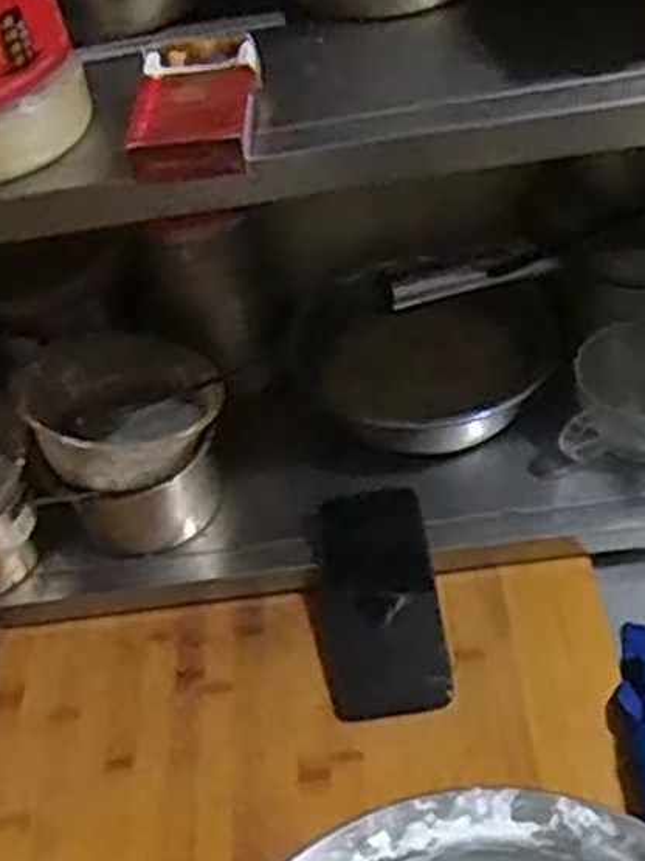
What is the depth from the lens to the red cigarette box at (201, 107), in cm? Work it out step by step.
Edge pixels: (194, 36), (194, 179)
True size parallel to the image plane: about 7.1 cm
Size in pixels = 179 - 36 = 143 px
Focal length: about 1030 px
Depth = focal length * true size / size in pixels = 1030 * 7.1 / 143 = 51.1 cm
